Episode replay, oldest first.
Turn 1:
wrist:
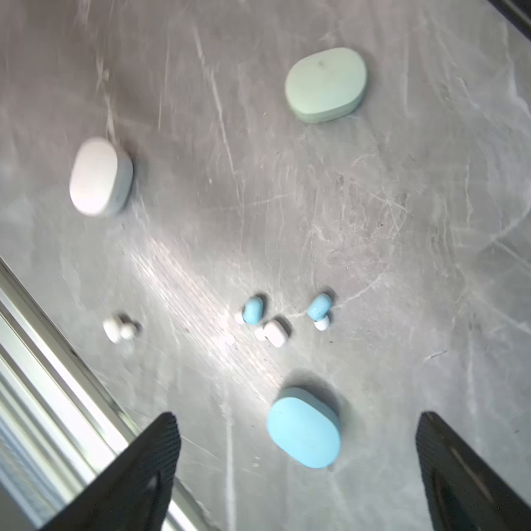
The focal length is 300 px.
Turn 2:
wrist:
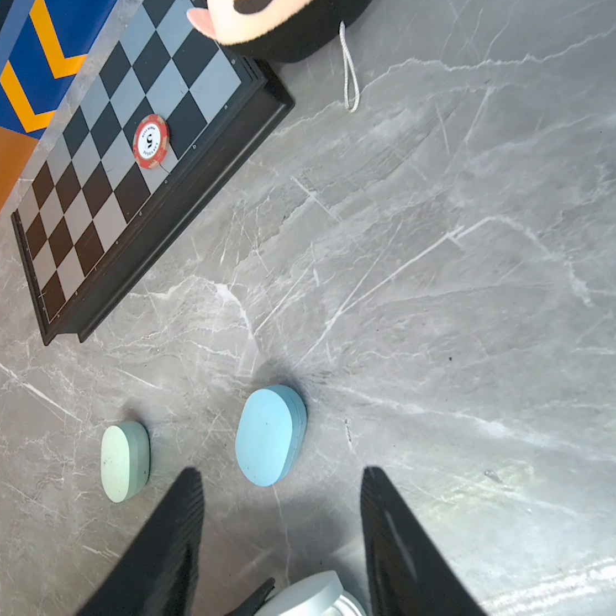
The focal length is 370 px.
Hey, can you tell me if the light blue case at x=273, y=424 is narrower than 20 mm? No.
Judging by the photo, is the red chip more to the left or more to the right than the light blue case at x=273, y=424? Left.
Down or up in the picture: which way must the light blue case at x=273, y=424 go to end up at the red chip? Up.
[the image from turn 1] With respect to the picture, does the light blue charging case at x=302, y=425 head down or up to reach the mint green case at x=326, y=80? Up.
